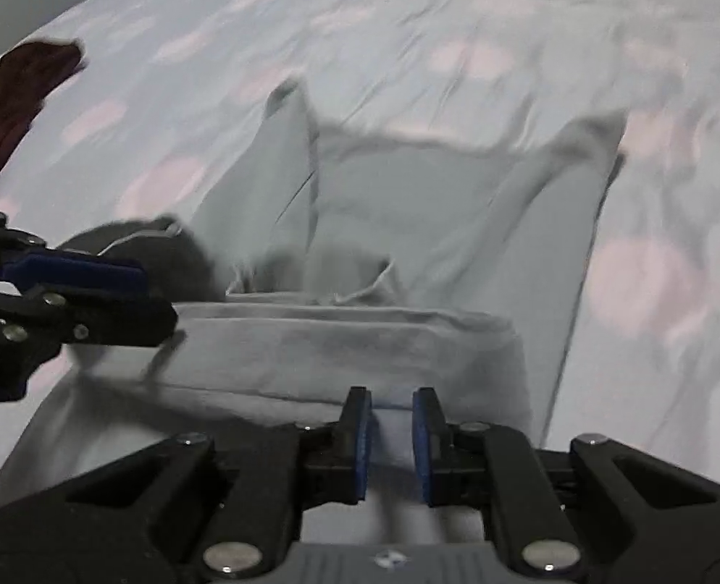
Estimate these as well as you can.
> quick q: the spot at pixel x=554, y=404 farther from cam than the spot at pixel x=666, y=494?
Yes.
> quick q: the spot at pixel x=374, y=69 farther from cam than the spot at pixel x=306, y=147?
Yes.
> Depth to the spot at pixel x=683, y=83, please.
Approximately 39.2cm.
> How far into the scene is the spot at pixel x=629, y=69, counting from the camera?
Approximately 41.2cm.
> Guess how far the spot at pixel x=264, y=98 is from the lens.
Approximately 44.2cm.
